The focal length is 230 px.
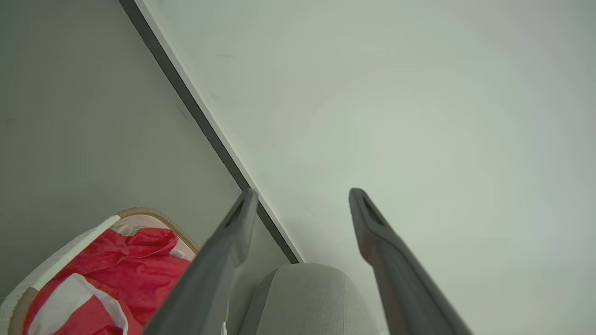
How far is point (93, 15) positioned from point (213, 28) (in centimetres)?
26.6

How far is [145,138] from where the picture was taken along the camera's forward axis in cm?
54.5

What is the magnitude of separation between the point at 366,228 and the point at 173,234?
1.322 ft

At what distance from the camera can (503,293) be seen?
92.0 centimetres

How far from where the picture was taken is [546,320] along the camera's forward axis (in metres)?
0.971

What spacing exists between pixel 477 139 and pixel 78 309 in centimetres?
88.3

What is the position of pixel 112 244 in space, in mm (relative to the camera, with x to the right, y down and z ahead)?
(-275, 100, 327)

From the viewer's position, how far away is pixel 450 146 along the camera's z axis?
62.5cm

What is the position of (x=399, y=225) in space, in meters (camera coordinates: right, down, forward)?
(0.363, 0.174, 0.814)

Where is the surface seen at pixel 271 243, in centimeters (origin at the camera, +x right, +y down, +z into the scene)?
(-11.3, 27.4, 93.6)

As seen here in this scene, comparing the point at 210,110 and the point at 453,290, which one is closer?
the point at 210,110

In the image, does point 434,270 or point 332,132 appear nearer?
point 332,132

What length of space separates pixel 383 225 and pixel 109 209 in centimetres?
54.0

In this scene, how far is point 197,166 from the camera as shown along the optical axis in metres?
0.676

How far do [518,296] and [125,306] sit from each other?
1.363 meters

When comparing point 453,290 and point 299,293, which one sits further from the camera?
point 453,290

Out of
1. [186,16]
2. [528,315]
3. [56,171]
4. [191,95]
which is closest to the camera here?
[56,171]

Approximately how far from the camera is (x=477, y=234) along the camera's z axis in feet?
2.537

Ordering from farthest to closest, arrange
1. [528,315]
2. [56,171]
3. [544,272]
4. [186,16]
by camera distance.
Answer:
[528,315] → [544,272] → [186,16] → [56,171]

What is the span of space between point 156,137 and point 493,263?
121.3cm

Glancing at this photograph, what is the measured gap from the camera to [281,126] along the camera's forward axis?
2.221 ft

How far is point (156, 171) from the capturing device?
1.813ft

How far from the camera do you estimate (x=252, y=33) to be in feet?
1.808
